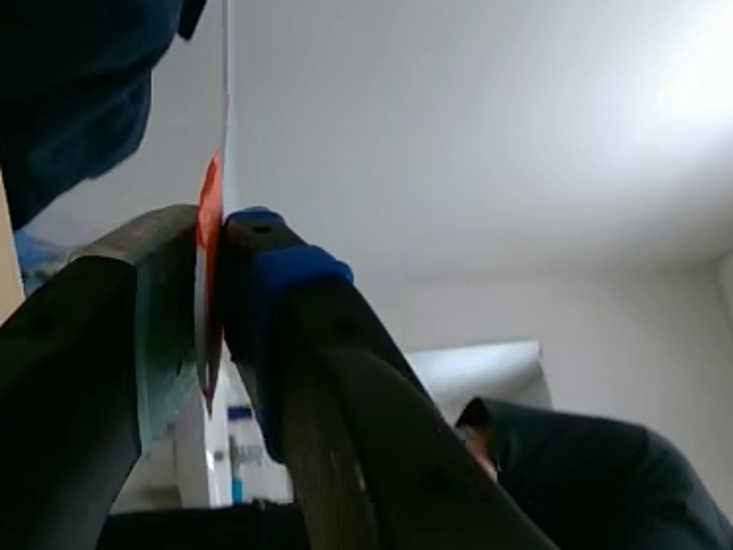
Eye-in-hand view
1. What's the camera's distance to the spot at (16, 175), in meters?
Approximately 0.567m.
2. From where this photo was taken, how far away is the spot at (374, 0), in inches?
49.8in, roughly.
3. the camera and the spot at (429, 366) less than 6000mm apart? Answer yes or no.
yes
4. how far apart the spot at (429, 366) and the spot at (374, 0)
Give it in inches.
It comes to 59.8in.
